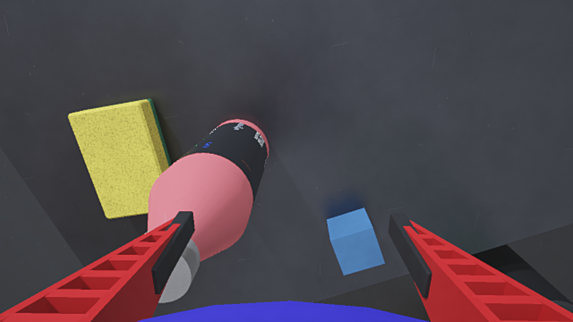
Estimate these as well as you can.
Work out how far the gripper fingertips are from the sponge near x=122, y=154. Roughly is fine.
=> 24 cm
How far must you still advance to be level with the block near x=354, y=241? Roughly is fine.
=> 16 cm
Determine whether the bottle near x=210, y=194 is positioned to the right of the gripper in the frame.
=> no
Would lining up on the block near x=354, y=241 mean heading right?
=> yes
